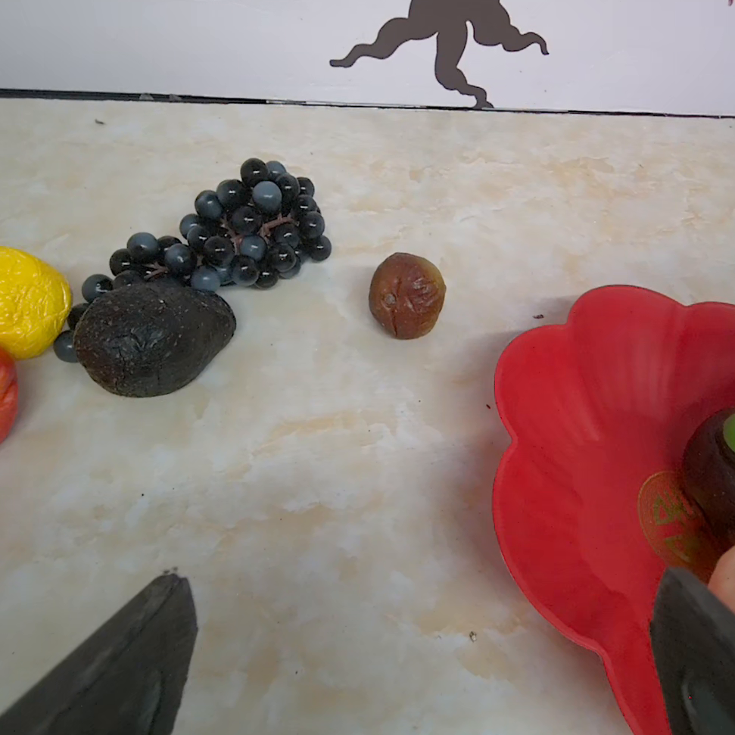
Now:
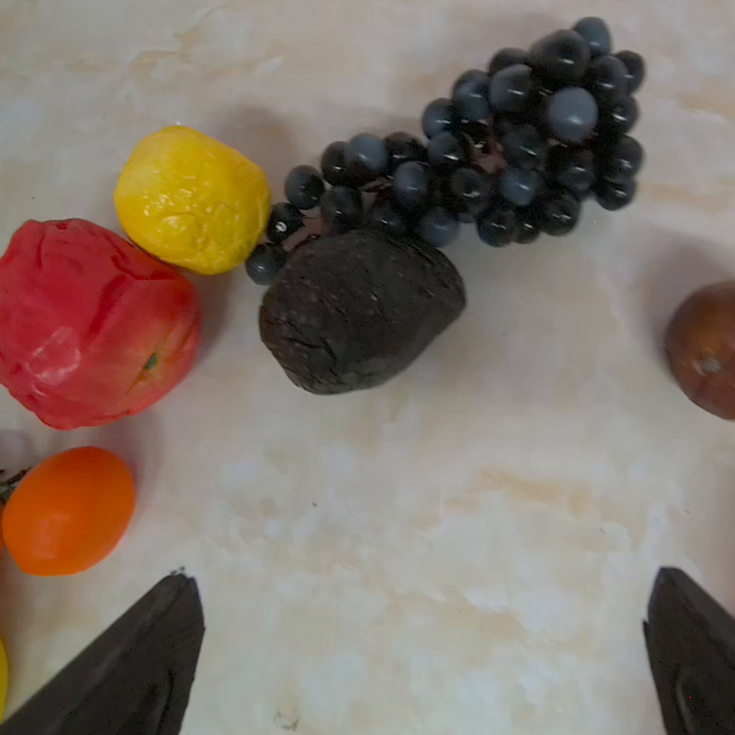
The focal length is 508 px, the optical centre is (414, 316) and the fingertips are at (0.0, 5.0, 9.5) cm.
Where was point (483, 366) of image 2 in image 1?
[261, 365]
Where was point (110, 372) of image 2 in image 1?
out of view
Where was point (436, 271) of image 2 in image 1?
[207, 297]
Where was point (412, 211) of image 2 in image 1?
[183, 273]
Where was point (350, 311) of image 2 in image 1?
[146, 311]
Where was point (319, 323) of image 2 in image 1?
[123, 322]
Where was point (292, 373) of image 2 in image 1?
[107, 383]
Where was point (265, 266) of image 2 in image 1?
[72, 342]
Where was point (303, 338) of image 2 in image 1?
[112, 335]
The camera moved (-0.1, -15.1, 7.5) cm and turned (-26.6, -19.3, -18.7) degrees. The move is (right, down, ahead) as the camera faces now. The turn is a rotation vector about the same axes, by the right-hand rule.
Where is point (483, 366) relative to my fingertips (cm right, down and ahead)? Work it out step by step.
Match in image 1: (261, 365)
Lens distortion: small
Corrected for the turn = (261, 365) rotated by (26.6, 19.3, 18.7) degrees = (464, 99)
Parallax in y = 99 − 366 = -267 px
Pixels from centre = 99 − 316 = -217 px
Depth = (focal length × move down − pixels from centre × move ahead) ÷ parallax = (508 × (-15.1) − (-217) × 7.5) ÷ (-267) = (-7670.8 − (-1627.5)) ÷ (-267) = -6043.3 ÷ (-267) = 22.6 cm
Right of the camera = (x − centre x) × depth ÷ focal length = (483 − 414) × 22.6 ÷ 508 = 3.1 cm
Down from the camera = (y − centre y) × depth ÷ focal length = (366 − 316) × 22.6 ÷ 508 = 2.2 cm
Offset = (right, down, depth) − fingertips = (3.1, 2.2, 22.6) − (0.0, 5.0, 9.5) = (3.1, -2.8, 13.1) cm
Between the fingers? no
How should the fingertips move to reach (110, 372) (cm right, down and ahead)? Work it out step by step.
Match in image 1: out of view, so can't triangulate
Depth by eye ≈ 17.5 cm
Right of the camera = (x − centre x) × depth ÷ focal length = (110 − 414) × 17.5 ÷ 508 = -10.5 cm
Down from the camera = (y − centre y) × depth ÷ focal length = (372 − 316) × 17.5 ÷ 508 = 1.9 cm
Offset = (right, down, depth) − fingertips = (-10.5, 1.9, 17.5) − (0.0, 5.0, 9.5) = (-10.5, -3.1, 8.0) cm
Between the fingers? no
